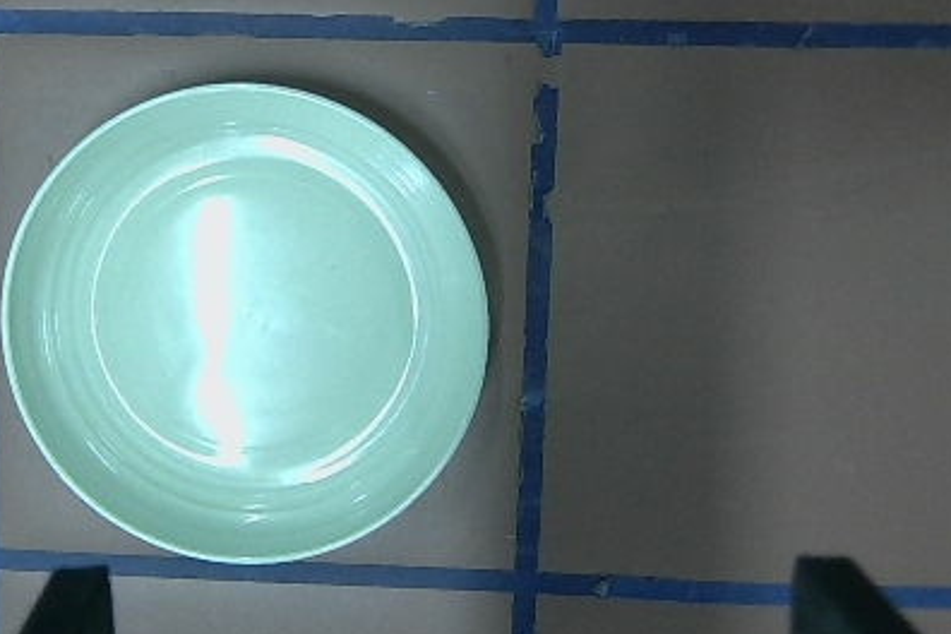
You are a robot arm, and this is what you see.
I need the width of the green plate at <243, 320>. Roughly is fine.

About 8 inches.

